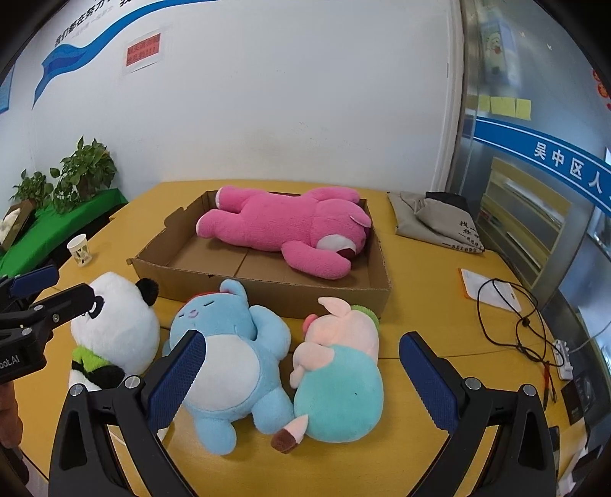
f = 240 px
Seen from the camera, which is farther off, the spot at column 467, row 420 or the spot at column 244, row 362? the spot at column 244, row 362
What distance separates the spot at column 244, row 362 from the spot at column 289, row 252? In centimeters, please. Round it. 26 centimeters
how far away is the spot at column 188, row 121 from the camera in this shot
In centimeters, please. Round it. 79 centimeters
Need to know how much deeper the spot at column 350, row 148 is than the spot at column 289, row 252. In centimeters, please. Round it. 39 centimeters
Is the spot at column 474, row 156 nearer to the point the photo was taken from than the spot at column 404, row 379? no
Taking depth into account, what's the distance between the spot at column 188, row 121 and the spot at column 350, row 148? In centimeters, please. Round it. 70 centimeters
Taking depth into account, what's the distance between the spot at column 474, row 156 and the spot at column 467, row 420? In centimeters, please. Round it. 104 centimeters
